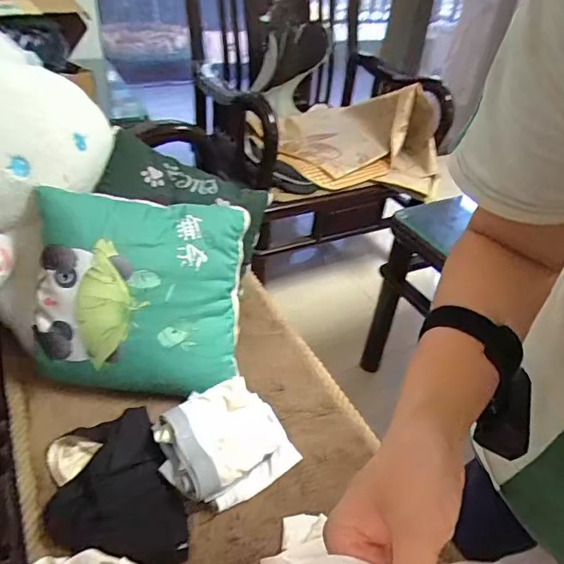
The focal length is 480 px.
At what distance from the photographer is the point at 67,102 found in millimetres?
895

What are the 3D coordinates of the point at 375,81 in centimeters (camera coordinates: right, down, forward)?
(34.7, -75.1, 181.1)

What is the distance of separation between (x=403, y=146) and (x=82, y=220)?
3.736 feet

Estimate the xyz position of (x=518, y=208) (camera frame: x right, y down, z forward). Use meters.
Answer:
(0.162, -0.050, 0.333)

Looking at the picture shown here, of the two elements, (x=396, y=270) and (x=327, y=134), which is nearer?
(x=396, y=270)

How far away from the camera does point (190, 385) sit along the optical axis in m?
0.80

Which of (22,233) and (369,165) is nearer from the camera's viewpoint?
(22,233)

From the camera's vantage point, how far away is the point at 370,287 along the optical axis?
1673mm

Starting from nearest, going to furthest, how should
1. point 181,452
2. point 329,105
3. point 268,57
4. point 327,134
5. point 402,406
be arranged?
point 402,406
point 181,452
point 268,57
point 327,134
point 329,105

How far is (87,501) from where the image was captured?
0.63m

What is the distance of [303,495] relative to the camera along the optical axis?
69.5 cm

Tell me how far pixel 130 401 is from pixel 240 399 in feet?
0.63

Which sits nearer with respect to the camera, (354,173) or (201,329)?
(201,329)

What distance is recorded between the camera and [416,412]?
0.956 feet

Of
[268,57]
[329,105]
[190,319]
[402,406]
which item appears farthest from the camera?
[329,105]

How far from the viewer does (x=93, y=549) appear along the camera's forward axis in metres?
0.58

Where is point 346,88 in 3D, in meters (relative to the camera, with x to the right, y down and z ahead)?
(0.263, -0.785, 1.970)

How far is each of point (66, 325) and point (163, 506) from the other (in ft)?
1.01

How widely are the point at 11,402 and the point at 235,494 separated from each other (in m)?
0.40

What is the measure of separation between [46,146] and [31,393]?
1.350 ft

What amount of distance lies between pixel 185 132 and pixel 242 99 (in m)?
0.31

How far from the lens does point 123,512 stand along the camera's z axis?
62.5 centimetres

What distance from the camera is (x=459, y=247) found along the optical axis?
40.4 centimetres
